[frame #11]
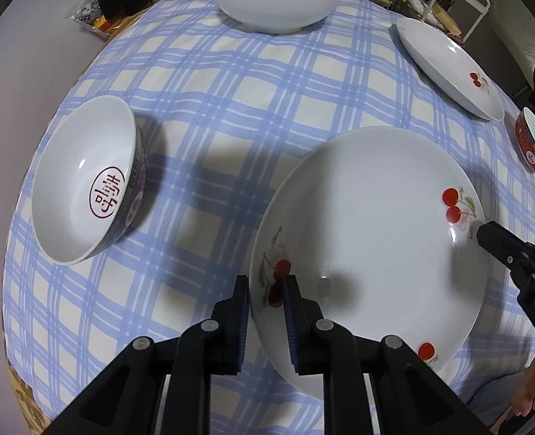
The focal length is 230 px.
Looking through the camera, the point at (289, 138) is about 15 centimetres away.
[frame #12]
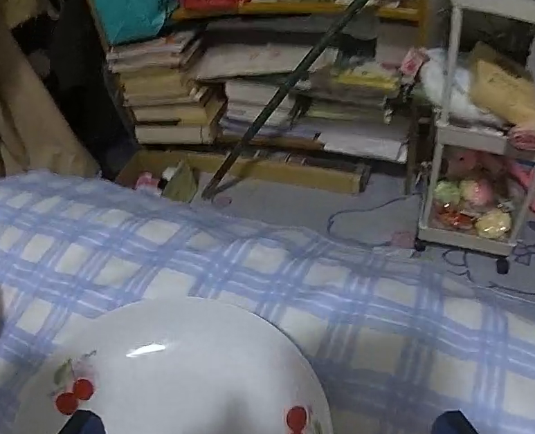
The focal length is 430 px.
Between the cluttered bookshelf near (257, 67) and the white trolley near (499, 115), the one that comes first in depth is the white trolley.
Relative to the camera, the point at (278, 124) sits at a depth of 94 centimetres.
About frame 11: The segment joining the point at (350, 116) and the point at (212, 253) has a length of 14 centimetres.
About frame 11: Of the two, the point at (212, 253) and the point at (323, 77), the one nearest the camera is the point at (212, 253).
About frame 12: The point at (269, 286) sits 29 centimetres from the camera.
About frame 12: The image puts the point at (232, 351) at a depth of 25 centimetres.
